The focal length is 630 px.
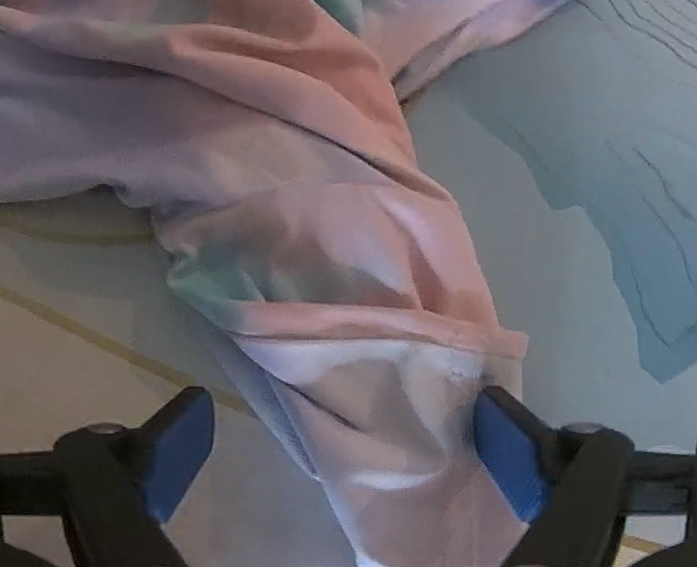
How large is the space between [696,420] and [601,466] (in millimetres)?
128

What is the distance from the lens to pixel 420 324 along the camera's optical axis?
139mm

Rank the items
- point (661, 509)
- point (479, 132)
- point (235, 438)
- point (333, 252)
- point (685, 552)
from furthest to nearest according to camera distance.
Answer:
point (479, 132) > point (235, 438) > point (333, 252) > point (661, 509) > point (685, 552)

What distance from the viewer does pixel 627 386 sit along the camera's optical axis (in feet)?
0.610

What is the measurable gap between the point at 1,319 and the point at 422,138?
0.153 meters

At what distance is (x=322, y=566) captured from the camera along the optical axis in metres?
0.171

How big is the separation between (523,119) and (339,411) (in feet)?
0.420

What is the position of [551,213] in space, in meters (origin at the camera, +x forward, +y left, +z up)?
(0.202, -0.067, 0.023)

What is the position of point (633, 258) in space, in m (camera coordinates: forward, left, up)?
(0.198, -0.094, 0.007)

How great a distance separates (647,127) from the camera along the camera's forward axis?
0.213 metres

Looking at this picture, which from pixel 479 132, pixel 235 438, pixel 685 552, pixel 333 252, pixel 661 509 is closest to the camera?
pixel 685 552

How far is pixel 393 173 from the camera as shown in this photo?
0.502 ft

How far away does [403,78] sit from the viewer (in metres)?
0.206

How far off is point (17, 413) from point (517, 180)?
17.8 cm

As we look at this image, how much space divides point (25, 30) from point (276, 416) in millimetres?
153

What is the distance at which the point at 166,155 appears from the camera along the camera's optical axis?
0.161 metres

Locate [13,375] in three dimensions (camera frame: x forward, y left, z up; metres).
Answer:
(0.183, 0.106, -0.030)

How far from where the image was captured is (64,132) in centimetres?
18.2

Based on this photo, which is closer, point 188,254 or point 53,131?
point 188,254

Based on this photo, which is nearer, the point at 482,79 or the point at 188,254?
the point at 188,254

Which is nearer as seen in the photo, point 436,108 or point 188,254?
point 188,254

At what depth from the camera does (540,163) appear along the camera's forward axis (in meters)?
0.207

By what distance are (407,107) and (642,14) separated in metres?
0.115
